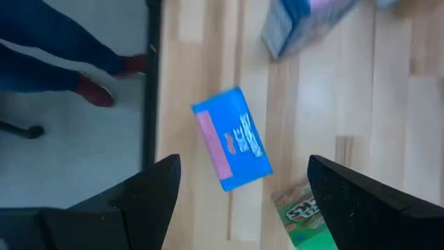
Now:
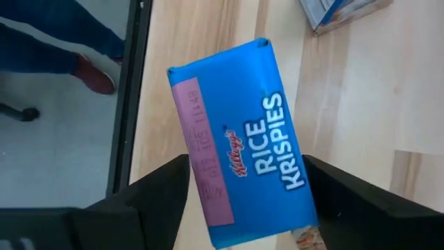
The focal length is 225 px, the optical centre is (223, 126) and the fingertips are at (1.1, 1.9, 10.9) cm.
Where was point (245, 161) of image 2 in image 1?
[235, 147]
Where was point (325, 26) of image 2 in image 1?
[281, 57]
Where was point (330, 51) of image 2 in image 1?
[287, 73]
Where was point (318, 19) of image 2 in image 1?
[276, 52]
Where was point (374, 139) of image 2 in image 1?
[322, 130]
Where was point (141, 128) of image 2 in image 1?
[162, 136]
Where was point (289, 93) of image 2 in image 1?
[261, 103]
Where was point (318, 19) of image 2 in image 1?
[276, 53]
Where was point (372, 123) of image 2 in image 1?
[320, 119]
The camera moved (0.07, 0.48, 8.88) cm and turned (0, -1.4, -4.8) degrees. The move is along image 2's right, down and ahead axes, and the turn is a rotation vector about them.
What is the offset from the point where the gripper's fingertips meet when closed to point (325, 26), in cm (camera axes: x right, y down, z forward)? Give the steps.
In image 1: (281, 57)
Lens distortion: small
With the camera's turn undone = (281, 57) rotated by (0, 1.4, 4.8) degrees = (293, 62)
Parallax in y = 62 - 26 = 36 px
Pixels from centre = 62 - 126 = -64 px
Depth = (focal length * move down - pixels from centre * move ahead) / parallax = (225 * 0.48 - (-64) * 8.88) / 36 = (108 - (-568.32)) / 36 = 676.32 / 36 = 18.8 cm
Right of the camera = (x - centre x) * depth / focal length = (325 - 223) * 18.8 / 225 = 8.5 cm
Down from the camera = (y - centre y) * depth / focal length = (26 - 126) * 18.8 / 225 = -8.4 cm
From the fingertips = (right, down, depth) - fingertips = (8.5, -8.4, 18.8) - (1.1, 1.9, 10.9) = (7.4, -10.3, 7.9) cm
Is that point where the fingertips would close? no
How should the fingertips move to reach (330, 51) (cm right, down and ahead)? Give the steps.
In image 1: (287, 73)
Lens distortion: small
With the camera's turn undone = (287, 73) rotated by (0, 1.4, 4.8) degrees = (297, 78)
Parallax in x = 297 - 330 = -33 px
Pixels from centre = 297 - 223 = 74 px
Depth = (focal length * move right - pixels from centre * move ahead) / parallax = (225 * 0.07 - 74 * 8.88) / (-33) = (15.75 - 657.12) / (-33) = -641.37 / (-33) = 19.4 cm
Right of the camera = (x - centre x) * depth / focal length = (330 - 223) * 19.4 / 225 = 9.2 cm
Down from the camera = (y - centre y) * depth / focal length = (51 - 126) * 19.4 / 225 = -6.5 cm
From the fingertips = (right, down, depth) - fingertips = (9.2, -6.5, 19.4) - (1.1, 1.9, 10.9) = (8.1, -8.4, 8.5) cm
Is that point where the fingertips would close? no
